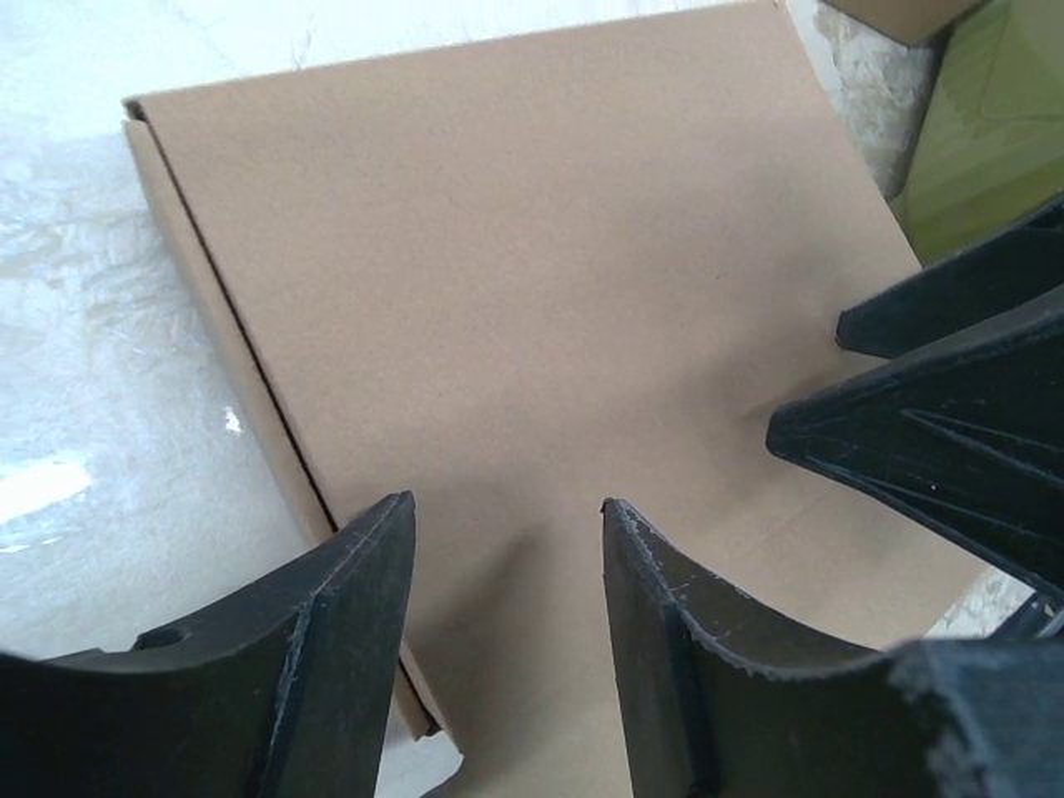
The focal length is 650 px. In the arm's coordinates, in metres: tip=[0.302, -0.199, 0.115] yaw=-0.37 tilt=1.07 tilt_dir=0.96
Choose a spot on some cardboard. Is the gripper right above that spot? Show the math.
Cardboard: at (507, 499)
Spot straight below the gripper: (482, 512)
Error right in the picture ≈ 0.007 m
Error up in the picture ≈ 0.004 m
Picture right, in the arm's axes = (cos(yaw), sin(yaw)) = (cos(-0.37), sin(-0.37)) = (0.932, -0.362)
Picture up, in the arm's axes = (-sin(yaw), cos(yaw)) = (0.362, 0.932)
Move = error right · picture right + error up · picture up = 0.007 · (0.932, -0.362) + 0.004 · (0.362, 0.932) = (0.008, 0.001) m
Goal = tip + move = (0.302, -0.199) + (0.008, 0.001) = (0.310, -0.198) m
Distance to move = √(0.008² + 0.001²) = 0.008 m
Lined up (within 0.02 m)? 0.008 < 0.02, so yes
